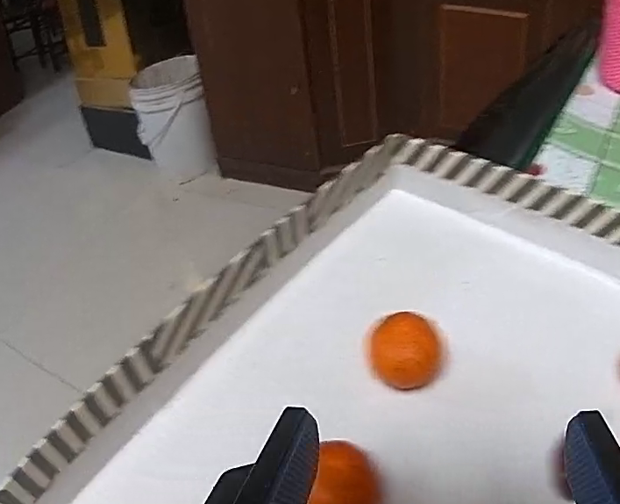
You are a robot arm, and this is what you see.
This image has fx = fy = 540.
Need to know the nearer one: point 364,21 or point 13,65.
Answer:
Point 364,21 is closer.
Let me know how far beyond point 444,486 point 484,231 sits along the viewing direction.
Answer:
About 10.2 cm.
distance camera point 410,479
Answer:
Maybe 18.4 cm.
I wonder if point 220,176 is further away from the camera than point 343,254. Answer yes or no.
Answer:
yes
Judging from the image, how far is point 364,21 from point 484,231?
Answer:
approx 124.9 cm
